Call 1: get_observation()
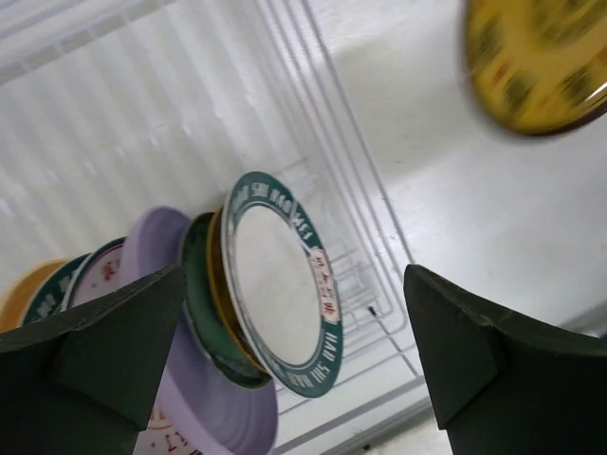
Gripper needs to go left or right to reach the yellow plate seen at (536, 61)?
right

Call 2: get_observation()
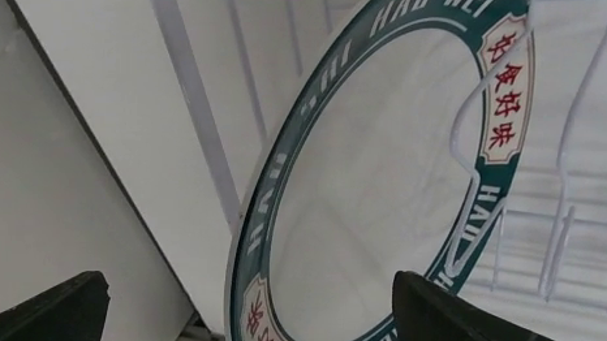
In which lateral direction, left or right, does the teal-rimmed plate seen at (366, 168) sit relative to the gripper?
right

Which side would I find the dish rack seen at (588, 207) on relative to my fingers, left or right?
right

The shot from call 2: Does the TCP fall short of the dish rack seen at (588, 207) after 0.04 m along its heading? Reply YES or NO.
YES

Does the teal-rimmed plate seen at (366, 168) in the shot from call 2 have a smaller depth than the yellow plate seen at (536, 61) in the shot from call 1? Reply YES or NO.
YES

